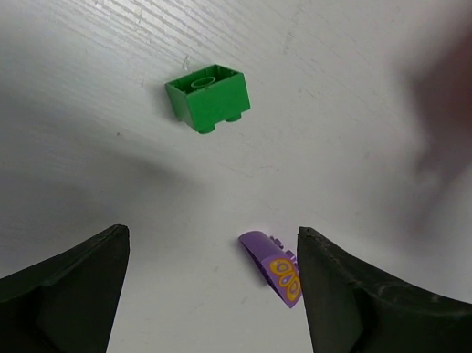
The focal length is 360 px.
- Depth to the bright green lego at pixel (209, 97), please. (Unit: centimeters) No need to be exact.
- about 17 cm
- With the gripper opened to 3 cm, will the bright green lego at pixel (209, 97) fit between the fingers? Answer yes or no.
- no
